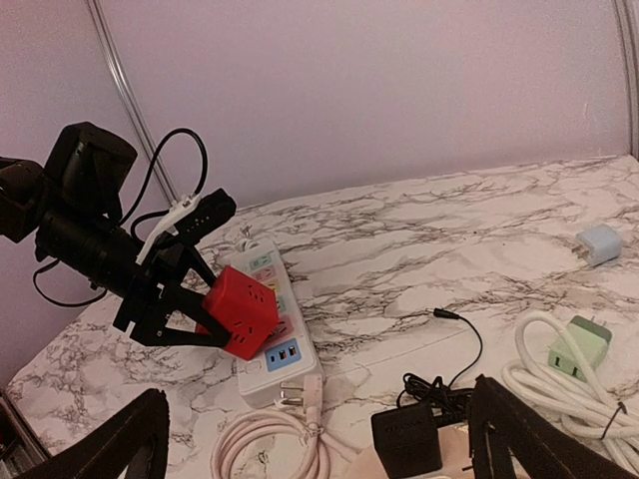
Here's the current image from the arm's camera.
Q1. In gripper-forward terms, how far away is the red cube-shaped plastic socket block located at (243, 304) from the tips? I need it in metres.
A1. roughly 0.184 metres

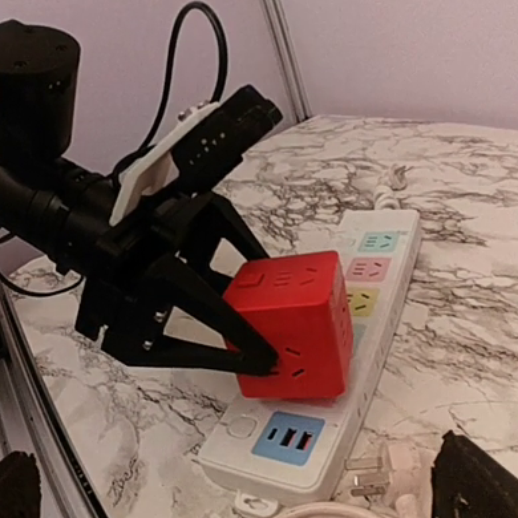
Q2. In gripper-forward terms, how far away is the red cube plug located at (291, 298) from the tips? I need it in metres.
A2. roughly 0.127 metres

